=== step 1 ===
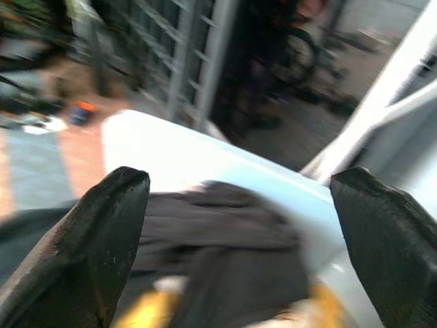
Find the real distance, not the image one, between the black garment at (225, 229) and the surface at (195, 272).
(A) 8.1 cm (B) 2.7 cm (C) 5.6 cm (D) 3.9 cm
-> C
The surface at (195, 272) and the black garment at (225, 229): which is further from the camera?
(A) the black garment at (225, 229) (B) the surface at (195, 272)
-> A
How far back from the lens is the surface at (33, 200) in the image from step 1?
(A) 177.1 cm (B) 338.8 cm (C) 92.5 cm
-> C
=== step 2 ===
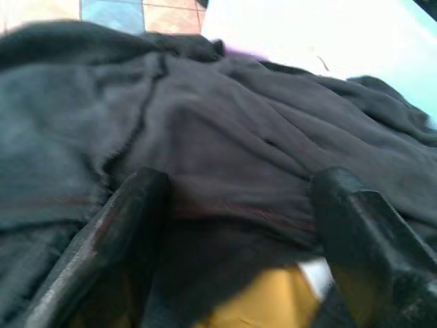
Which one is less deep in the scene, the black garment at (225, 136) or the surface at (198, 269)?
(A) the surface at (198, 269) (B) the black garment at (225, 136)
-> A
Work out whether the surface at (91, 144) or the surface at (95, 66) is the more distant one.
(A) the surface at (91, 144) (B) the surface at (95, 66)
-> B
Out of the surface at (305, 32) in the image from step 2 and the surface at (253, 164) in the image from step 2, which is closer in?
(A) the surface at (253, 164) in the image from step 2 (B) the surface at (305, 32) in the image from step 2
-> A
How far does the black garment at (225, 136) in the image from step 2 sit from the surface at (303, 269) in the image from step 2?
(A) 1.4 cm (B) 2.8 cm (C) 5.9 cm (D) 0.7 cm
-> C
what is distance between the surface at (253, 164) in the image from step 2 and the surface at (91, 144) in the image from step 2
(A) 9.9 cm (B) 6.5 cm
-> B
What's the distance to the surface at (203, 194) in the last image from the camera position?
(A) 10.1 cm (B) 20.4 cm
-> A
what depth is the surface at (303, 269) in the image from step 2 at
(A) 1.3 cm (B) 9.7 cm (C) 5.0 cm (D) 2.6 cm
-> B
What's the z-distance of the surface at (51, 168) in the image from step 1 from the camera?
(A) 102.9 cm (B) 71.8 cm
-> A
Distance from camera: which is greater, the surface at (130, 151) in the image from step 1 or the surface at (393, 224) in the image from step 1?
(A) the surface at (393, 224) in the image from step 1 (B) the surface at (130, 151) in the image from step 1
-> B
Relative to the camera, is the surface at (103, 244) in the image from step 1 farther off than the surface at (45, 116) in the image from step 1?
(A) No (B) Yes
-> A
